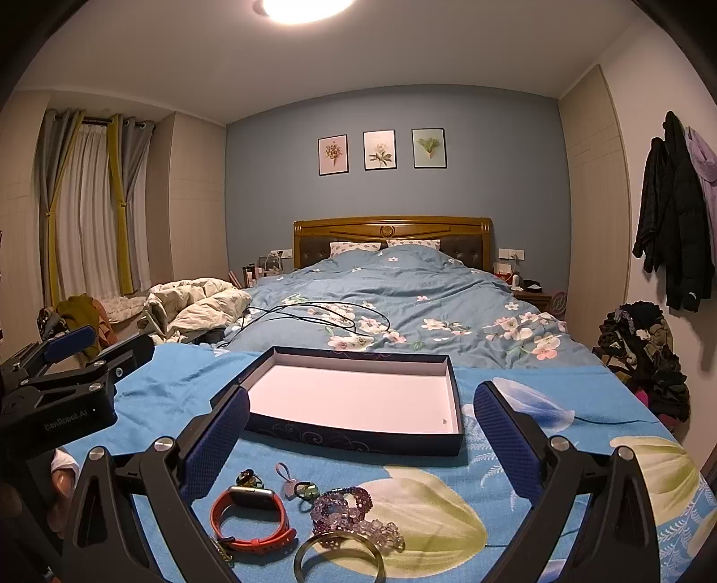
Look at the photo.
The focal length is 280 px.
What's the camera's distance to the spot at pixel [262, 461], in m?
around 0.25 meters
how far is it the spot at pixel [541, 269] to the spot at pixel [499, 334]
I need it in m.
around 1.90 meters
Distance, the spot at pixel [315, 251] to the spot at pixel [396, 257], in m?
around 0.91 meters
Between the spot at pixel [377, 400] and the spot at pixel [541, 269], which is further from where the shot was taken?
the spot at pixel [541, 269]
